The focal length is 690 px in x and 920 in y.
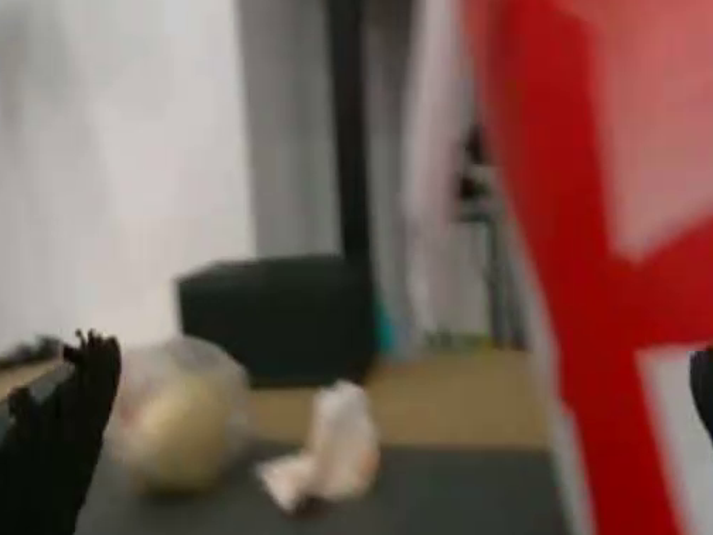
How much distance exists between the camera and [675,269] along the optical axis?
6.75 inches

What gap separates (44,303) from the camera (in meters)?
1.008

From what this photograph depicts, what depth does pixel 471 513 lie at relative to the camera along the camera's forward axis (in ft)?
1.414

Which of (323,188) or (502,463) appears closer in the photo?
(502,463)

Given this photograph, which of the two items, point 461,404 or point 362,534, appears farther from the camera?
point 461,404

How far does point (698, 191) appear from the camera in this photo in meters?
0.166

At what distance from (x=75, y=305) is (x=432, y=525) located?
0.728m

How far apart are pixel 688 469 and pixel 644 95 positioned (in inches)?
2.78

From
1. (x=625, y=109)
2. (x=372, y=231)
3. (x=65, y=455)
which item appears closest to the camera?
(x=65, y=455)

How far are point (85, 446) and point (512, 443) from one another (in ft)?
1.507

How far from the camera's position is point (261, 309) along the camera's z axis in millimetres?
694

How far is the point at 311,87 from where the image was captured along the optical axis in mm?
1028

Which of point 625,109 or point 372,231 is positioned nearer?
point 625,109

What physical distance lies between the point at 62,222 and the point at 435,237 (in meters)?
0.858

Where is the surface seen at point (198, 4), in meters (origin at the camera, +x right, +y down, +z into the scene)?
(-0.193, -0.239, 0.874)

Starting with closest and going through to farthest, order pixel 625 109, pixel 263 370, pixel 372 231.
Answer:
1. pixel 625 109
2. pixel 263 370
3. pixel 372 231

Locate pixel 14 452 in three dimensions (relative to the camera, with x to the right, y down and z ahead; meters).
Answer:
(-0.045, 0.018, 0.090)

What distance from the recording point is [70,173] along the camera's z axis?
0.969m

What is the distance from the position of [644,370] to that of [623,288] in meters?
0.017

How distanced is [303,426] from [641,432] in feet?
1.421

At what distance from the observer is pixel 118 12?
3.001ft

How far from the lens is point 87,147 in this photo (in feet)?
3.132

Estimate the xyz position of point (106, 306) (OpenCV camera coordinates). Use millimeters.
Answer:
(-349, 42, 965)
